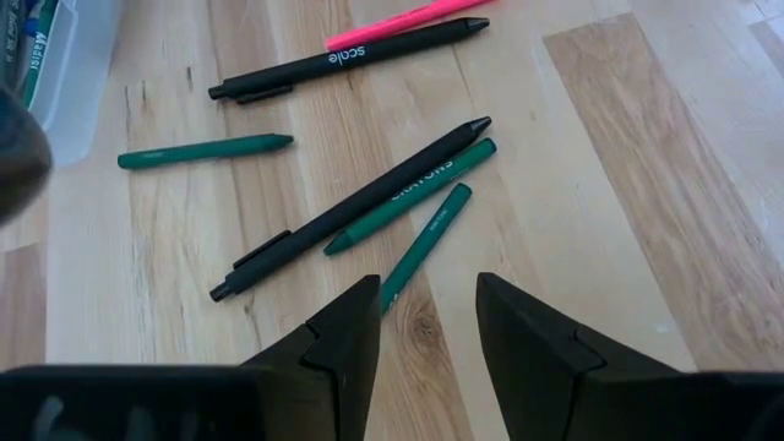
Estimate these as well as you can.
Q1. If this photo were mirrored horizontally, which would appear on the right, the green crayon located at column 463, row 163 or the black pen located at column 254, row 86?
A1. The black pen

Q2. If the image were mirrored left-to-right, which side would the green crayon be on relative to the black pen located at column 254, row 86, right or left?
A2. Left

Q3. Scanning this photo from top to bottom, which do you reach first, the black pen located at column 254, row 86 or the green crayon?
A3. The black pen

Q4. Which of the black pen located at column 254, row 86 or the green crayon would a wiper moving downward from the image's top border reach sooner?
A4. The black pen

